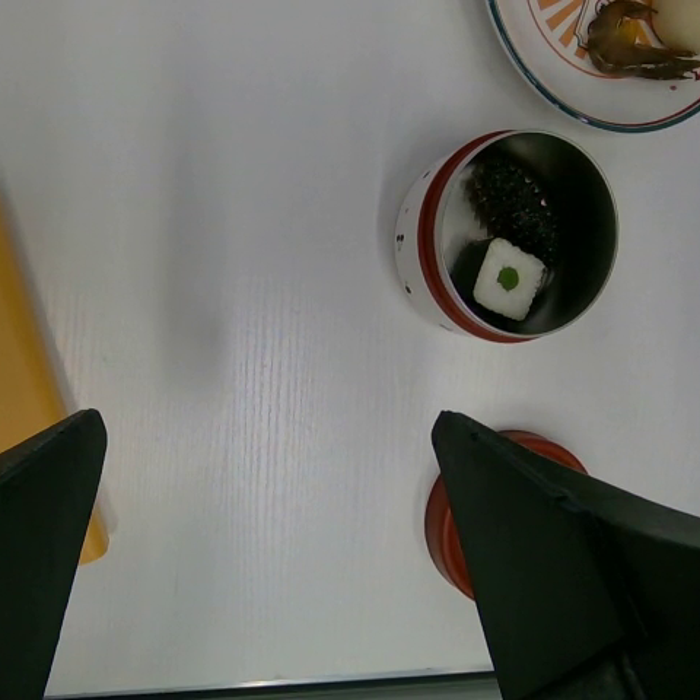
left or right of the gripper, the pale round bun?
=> Right
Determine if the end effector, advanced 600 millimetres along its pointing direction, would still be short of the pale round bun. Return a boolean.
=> False
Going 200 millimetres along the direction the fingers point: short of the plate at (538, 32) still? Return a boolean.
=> True
